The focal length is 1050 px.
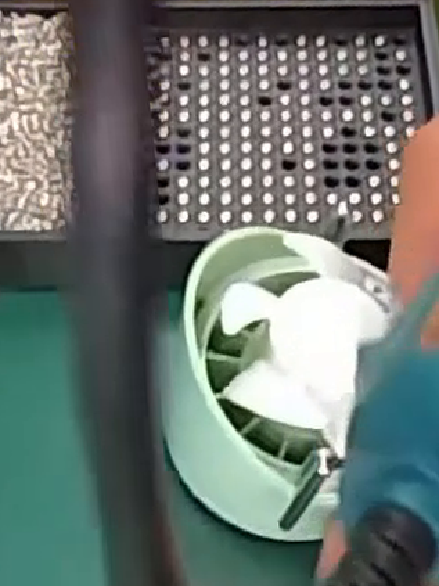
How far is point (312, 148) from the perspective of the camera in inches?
11.87

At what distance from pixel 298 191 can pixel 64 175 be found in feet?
0.212

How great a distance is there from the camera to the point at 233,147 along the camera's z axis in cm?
30.2

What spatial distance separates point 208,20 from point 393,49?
0.057 m

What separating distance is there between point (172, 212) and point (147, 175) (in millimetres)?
14

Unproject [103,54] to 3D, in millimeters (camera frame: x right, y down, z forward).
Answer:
(-35, -71, 314)

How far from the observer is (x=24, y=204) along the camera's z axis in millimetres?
282

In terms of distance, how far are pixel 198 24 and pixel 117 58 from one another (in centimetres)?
2.8

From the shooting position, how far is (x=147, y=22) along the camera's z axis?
1.059 feet

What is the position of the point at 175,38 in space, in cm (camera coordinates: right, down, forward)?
(-1.4, -7.7, 32.2)

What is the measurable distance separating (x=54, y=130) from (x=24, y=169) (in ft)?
0.048

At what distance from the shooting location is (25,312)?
28.7 centimetres

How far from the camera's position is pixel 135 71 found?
0.312 metres

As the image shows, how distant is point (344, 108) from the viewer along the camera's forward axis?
0.309m

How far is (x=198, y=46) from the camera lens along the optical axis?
321 mm

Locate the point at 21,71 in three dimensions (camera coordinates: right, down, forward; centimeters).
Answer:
(-5.7, -6.4, 30.4)

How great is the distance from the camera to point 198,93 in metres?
0.312
